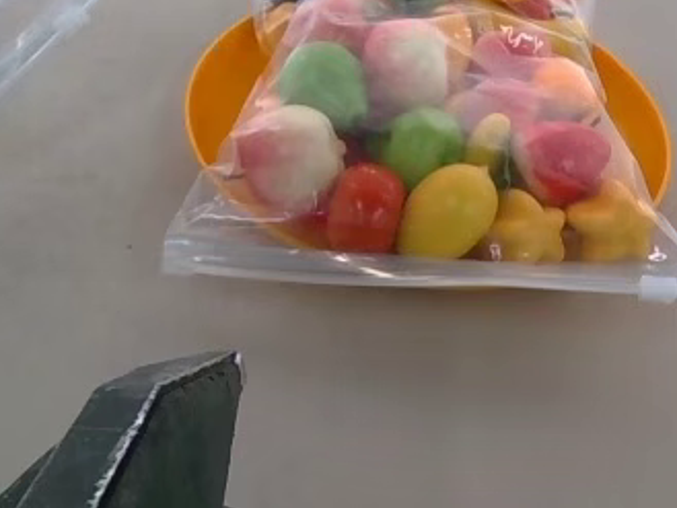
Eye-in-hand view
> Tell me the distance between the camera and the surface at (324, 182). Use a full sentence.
From the viewpoint of this photo, the surface at (324, 182) is 28.0 cm away.
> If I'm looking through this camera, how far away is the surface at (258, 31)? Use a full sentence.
In this image, the depth of the surface at (258, 31) is roughly 36.1 cm.
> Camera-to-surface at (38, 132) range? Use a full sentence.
The distance between the camera and the surface at (38, 132) comes out to 36.6 cm.
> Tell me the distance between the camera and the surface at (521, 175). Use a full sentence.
Looking through the camera, the surface at (521, 175) is about 28.5 cm away.
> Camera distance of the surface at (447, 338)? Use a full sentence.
In this image, the depth of the surface at (447, 338) is roughly 29.2 cm.
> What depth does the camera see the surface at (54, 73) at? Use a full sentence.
From where the picture was taken, the surface at (54, 73) is about 39.3 cm away.
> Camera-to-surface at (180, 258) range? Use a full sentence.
Relative to the camera, the surface at (180, 258) sits at a depth of 29.2 cm.
